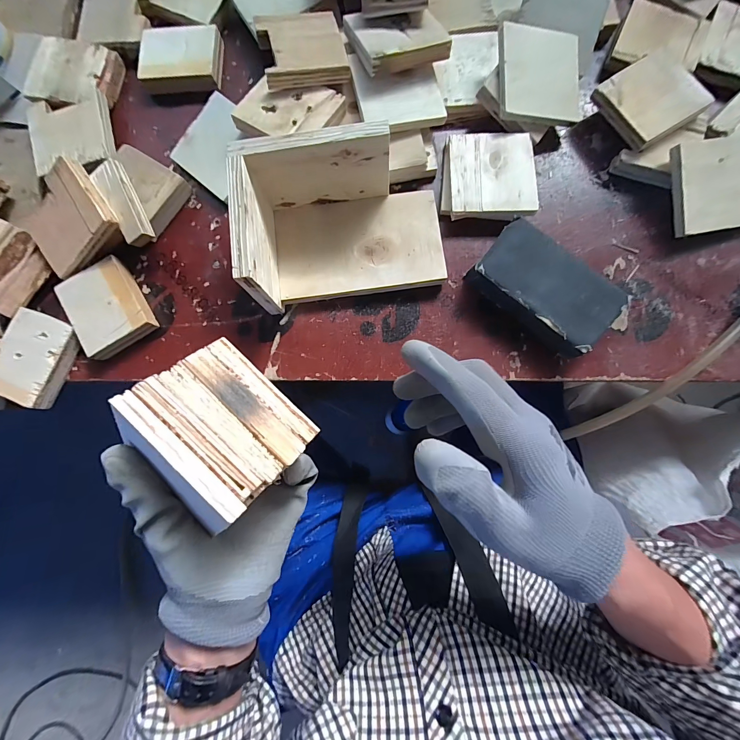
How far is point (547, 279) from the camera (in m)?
0.316
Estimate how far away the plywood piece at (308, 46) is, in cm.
35.0
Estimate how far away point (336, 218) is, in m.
0.274
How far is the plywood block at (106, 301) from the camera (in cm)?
35.4
